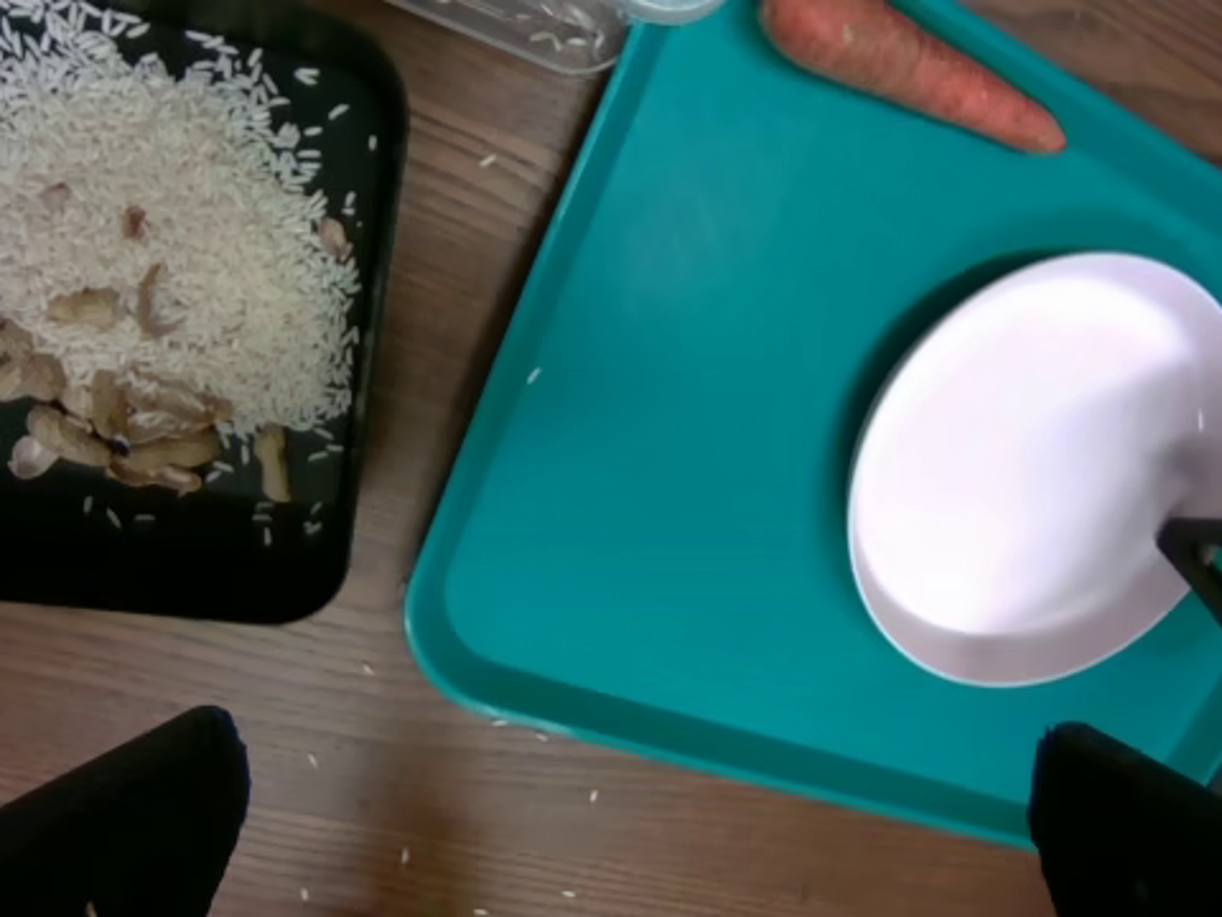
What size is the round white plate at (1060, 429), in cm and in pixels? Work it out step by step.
Physical span ≈ 18.9 cm
Opposite edges: (927, 668), (1170, 267)
Span in the image = sqrt((1170 - 927)^2 + (668 - 267)^2) = 469 px
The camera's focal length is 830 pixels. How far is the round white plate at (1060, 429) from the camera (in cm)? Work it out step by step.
Depth = focal length * physical span / span in the image = 830 * 18.9 / 469 = 33.4 cm
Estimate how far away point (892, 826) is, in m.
0.41
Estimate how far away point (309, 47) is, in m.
0.25
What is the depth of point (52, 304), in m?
0.25
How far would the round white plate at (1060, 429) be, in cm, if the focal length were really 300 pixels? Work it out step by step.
Depth = focal length * physical span / span in the image = 300 * 18.9 / 469 = 12.1 cm
